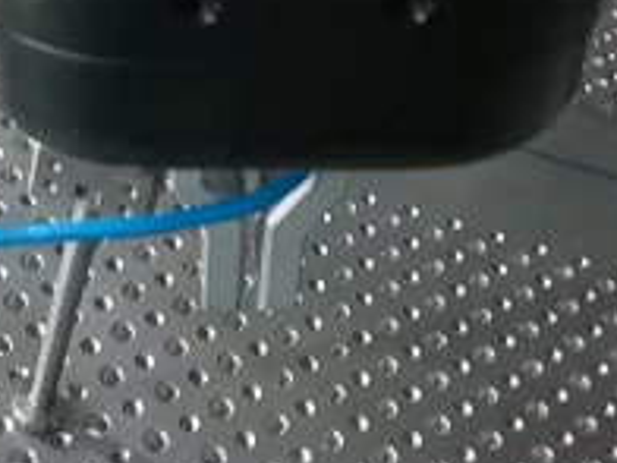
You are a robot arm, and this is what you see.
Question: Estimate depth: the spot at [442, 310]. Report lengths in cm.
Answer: 40.0 cm

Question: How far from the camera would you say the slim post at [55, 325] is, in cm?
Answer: 27.0 cm

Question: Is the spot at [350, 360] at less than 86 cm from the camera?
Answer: Yep

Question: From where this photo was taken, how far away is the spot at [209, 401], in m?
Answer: 0.331 m

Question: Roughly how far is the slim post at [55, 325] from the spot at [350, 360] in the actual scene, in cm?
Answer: 13.1 cm

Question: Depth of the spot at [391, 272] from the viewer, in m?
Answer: 0.405 m

